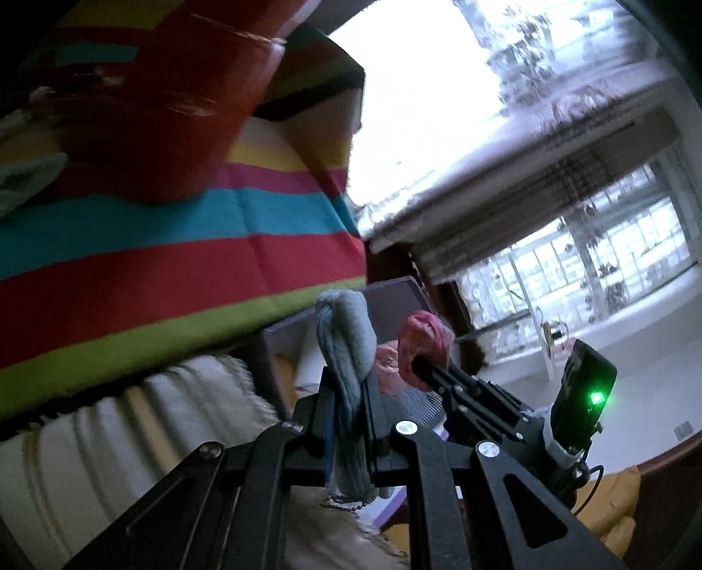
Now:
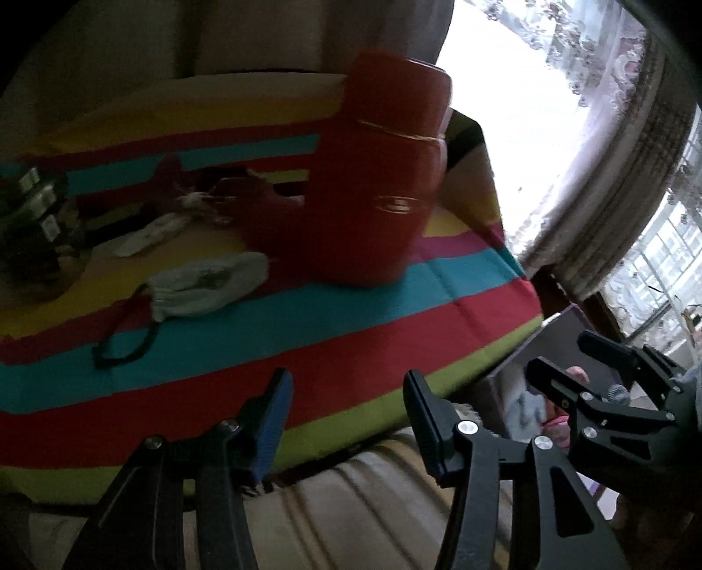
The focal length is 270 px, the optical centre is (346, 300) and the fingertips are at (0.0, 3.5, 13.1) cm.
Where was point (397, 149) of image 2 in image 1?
[216, 45]
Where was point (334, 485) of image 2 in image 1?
[64, 433]
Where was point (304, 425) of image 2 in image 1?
[51, 353]
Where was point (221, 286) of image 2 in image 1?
[23, 188]
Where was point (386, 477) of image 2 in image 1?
[111, 433]
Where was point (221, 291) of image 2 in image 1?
[19, 193]
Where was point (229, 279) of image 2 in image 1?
[29, 182]
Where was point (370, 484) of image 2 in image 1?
[94, 439]
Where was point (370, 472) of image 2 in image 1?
[97, 424]
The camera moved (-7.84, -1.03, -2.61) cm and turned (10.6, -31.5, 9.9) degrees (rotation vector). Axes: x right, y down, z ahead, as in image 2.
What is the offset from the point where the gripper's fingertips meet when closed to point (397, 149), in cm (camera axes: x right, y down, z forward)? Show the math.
In image 1: (216, 45)
Lens distortion: too large to triangulate
Estimated depth ≈ 17.7 cm
Right of the camera ≈ 3.8 cm
Down from the camera ≈ -11.3 cm
Offset = (right, down, depth) − fingertips = (3.8, -11.3, 17.7) − (0.0, 3.5, 13.1) = (3.8, -14.8, 4.6) cm
Between the fingers? no
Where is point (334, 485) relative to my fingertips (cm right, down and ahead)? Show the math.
In image 1: (64, 433)
Lens distortion: too large to triangulate
Estimated depth ≈ 14.8 cm
Right of the camera ≈ -0.8 cm
Down from the camera ≈ 12.2 cm
Offset = (right, down, depth) − fingertips = (-0.8, 12.2, 14.8) − (0.0, 3.5, 13.1) = (-0.8, 8.7, 1.7) cm
Between the fingers? no
